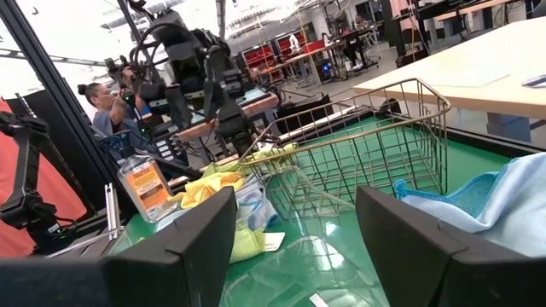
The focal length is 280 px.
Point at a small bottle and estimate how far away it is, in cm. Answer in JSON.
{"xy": [141, 177], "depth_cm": 63.8}
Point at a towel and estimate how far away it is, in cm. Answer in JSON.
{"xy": [496, 208], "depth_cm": 26.6}
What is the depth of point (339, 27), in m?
5.099
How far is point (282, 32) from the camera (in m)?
5.035
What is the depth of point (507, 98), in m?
0.523
